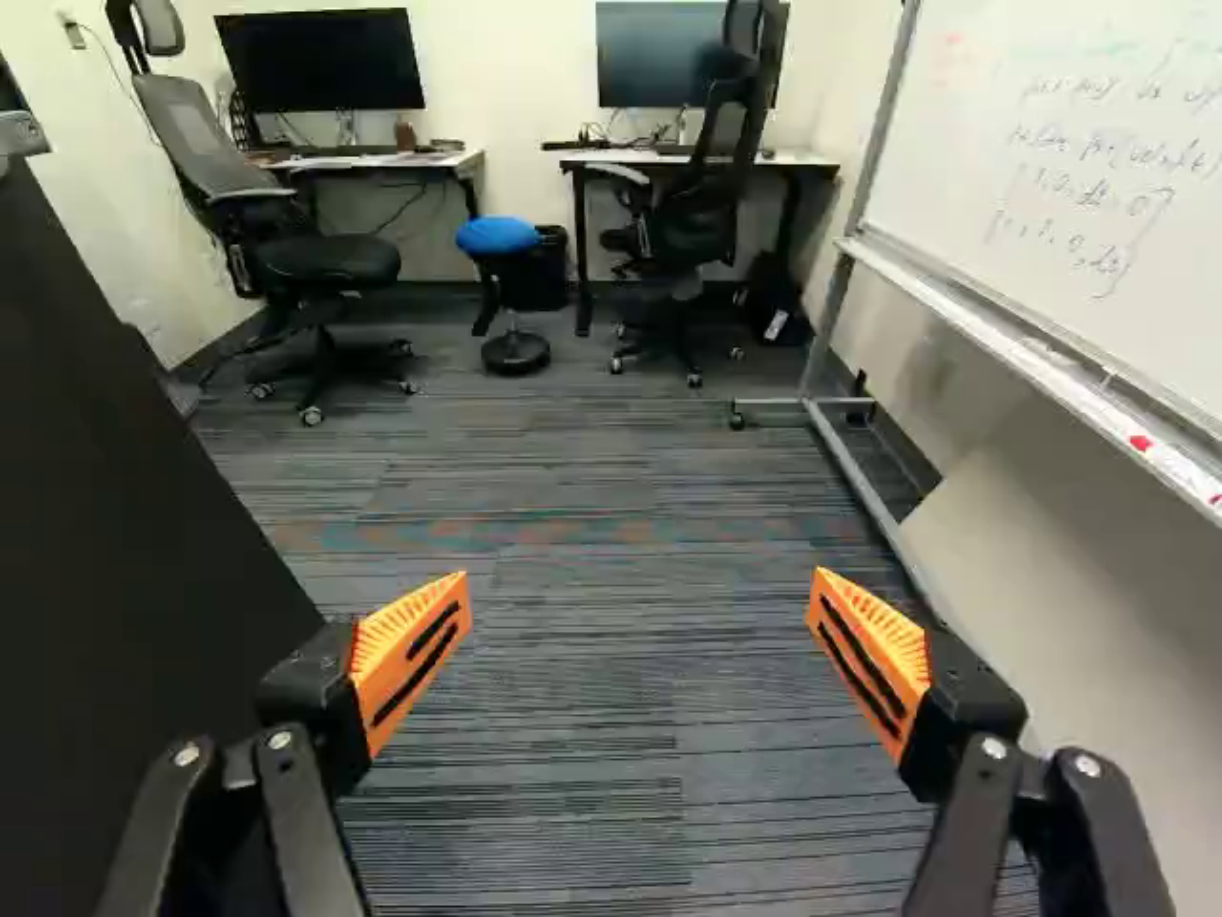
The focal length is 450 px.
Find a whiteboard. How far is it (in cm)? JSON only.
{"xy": [1051, 167], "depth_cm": 73.7}
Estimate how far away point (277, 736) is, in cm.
10.0
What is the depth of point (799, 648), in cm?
108.3
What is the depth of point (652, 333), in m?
2.46
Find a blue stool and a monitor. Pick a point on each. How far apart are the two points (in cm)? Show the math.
Blue stool: pixel (503, 243), depth ≈ 171.7 cm
Monitor: pixel (337, 58), depth ≈ 194.6 cm
Gap across the image ≈ 125.6 cm
Depth gap = 194.6 − 171.7 = 22.9 cm
Distance = √(gap across the image² + depth gap²) = √(125.6² + 22.9²) = 127.7 cm
